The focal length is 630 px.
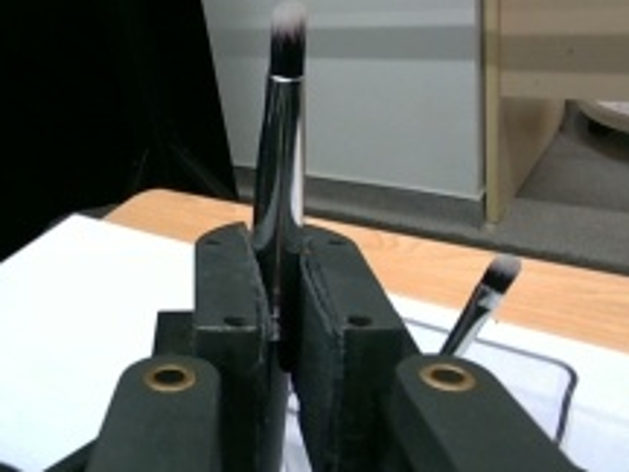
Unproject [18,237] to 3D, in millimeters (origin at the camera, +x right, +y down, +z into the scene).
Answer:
(-703, 3, 1417)

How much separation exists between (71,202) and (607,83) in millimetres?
1205

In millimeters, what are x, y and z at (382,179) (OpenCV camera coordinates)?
(164, -143, 1642)

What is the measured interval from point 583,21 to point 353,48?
0.459 metres

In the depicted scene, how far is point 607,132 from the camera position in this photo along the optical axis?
1896 millimetres

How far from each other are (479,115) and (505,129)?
96 millimetres

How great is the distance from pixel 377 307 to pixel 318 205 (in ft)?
5.316

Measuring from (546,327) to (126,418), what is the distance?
15.30 inches

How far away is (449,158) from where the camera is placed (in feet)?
5.042

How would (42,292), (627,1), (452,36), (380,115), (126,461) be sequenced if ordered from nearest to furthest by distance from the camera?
(126,461) < (42,292) < (627,1) < (452,36) < (380,115)

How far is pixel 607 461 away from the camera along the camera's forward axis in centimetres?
30.7

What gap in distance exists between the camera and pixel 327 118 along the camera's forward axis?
5.267 ft

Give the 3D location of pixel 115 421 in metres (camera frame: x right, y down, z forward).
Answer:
(-0.020, 0.018, 0.061)

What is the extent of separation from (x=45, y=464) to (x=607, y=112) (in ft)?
5.691

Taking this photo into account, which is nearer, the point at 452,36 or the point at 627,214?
the point at 452,36

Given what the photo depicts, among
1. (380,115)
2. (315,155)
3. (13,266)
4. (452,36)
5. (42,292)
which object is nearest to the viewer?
(42,292)

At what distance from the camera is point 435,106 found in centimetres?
147.8

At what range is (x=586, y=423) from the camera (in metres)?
0.326

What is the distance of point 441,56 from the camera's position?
4.625 ft

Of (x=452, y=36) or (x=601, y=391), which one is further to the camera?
(x=452, y=36)

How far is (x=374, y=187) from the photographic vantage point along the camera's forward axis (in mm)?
1664

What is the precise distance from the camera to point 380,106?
1.531 meters

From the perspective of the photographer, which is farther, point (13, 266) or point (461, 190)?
point (461, 190)
